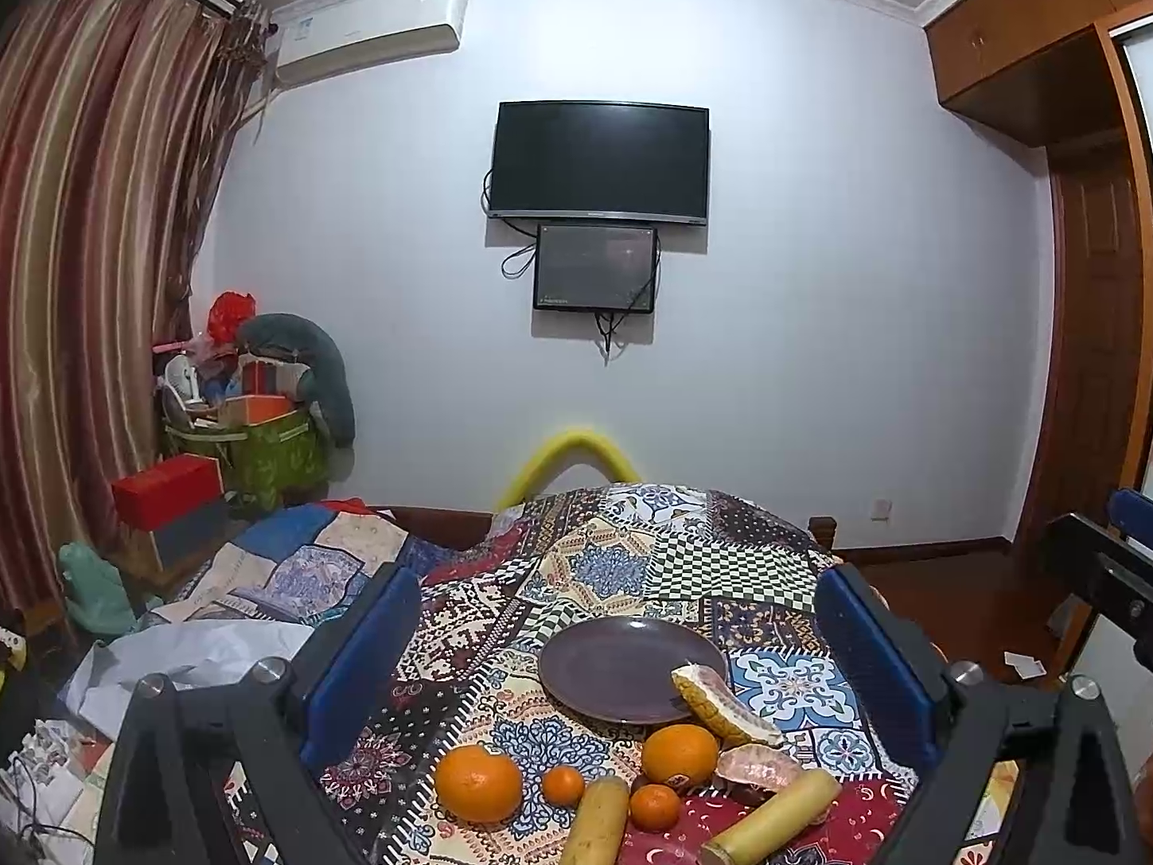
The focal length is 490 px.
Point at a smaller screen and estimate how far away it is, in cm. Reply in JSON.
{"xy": [594, 266], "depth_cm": 150.8}
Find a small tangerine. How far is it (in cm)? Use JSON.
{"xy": [563, 785], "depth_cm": 29.2}
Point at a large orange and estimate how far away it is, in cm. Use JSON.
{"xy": [480, 782], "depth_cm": 26.4}
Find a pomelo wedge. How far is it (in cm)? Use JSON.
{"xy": [723, 705], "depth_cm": 37.1}
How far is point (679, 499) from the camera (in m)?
0.913
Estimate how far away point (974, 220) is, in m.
1.525
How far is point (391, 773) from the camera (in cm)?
29.0
